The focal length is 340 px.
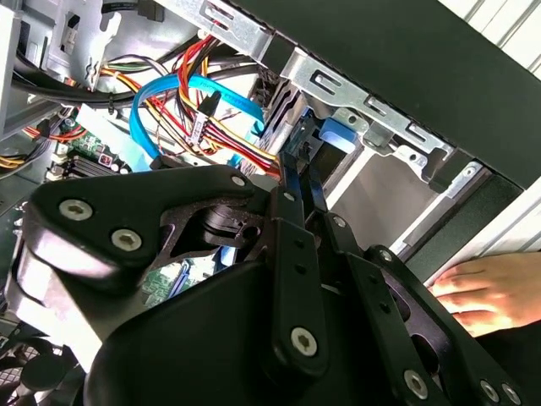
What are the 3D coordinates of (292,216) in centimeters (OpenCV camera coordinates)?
(0.8, 0.5, 10.8)

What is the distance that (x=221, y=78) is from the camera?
219 mm

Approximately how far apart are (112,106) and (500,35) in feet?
1.048

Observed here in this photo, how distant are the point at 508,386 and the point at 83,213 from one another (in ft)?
0.361

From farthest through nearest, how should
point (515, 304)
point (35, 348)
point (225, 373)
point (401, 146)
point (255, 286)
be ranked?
point (515, 304), point (35, 348), point (401, 146), point (255, 286), point (225, 373)

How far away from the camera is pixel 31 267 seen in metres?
0.069

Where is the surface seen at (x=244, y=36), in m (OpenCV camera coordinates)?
(-0.009, -0.060, 0.122)

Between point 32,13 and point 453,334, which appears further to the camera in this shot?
point 32,13

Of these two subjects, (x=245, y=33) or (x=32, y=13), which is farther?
(x=32, y=13)

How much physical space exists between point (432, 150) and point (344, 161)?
4.0cm

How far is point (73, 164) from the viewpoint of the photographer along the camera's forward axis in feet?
1.008

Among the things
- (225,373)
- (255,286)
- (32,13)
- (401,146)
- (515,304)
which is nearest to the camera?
(225,373)

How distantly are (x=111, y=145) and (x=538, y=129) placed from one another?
16.6 cm

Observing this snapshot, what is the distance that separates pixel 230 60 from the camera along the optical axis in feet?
0.713

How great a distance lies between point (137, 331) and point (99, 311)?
0.035ft

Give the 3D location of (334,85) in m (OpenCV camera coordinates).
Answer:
(0.026, -0.046, 0.131)

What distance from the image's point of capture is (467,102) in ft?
0.428

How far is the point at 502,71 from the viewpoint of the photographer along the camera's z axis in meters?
0.125

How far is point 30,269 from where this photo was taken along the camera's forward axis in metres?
0.069

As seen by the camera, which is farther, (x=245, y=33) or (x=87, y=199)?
(x=245, y=33)

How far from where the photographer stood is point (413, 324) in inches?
4.12

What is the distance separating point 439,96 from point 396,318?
0.297 ft

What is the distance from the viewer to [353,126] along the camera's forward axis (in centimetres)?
15.1
